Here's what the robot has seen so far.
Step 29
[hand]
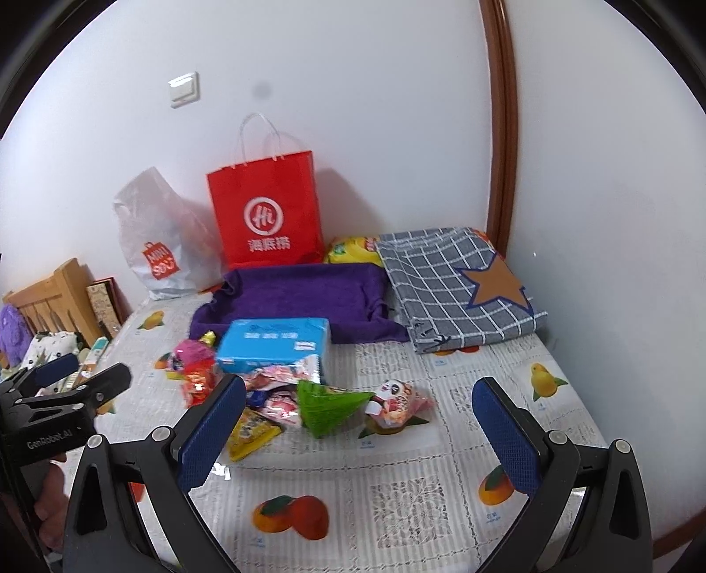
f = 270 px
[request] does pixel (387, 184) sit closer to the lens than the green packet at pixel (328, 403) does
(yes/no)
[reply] No
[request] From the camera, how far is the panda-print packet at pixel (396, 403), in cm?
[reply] 26.1
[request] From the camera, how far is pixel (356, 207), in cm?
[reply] 64.1
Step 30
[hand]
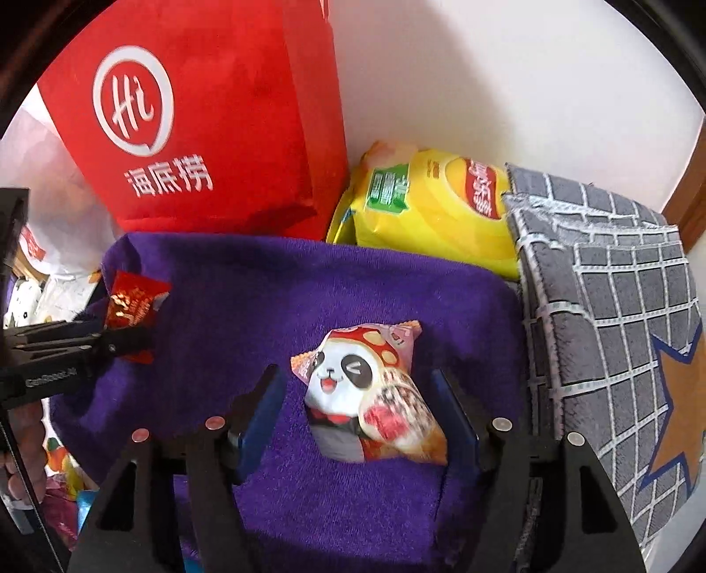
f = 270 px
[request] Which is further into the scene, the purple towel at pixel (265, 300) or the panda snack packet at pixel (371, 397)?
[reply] purple towel
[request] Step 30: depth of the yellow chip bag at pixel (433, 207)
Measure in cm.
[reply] 17.0
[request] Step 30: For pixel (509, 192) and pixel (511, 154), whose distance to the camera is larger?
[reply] pixel (511, 154)
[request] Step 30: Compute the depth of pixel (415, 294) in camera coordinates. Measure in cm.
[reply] 16.3
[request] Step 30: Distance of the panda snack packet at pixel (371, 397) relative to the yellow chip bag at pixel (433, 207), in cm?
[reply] 13.2
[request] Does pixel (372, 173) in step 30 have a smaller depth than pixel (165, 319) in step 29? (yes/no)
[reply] Yes
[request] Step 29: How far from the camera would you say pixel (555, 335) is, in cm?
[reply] 48.4
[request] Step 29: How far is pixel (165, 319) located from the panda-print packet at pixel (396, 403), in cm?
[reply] 52.3
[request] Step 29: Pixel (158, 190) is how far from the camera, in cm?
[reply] 42.4
